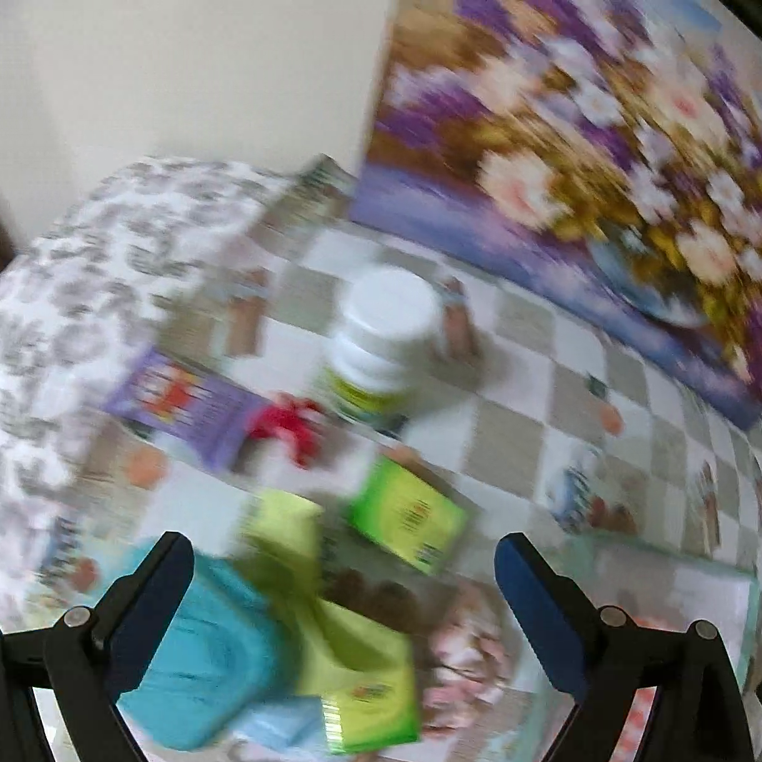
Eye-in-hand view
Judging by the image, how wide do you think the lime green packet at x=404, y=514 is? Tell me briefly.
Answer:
About 63 mm.
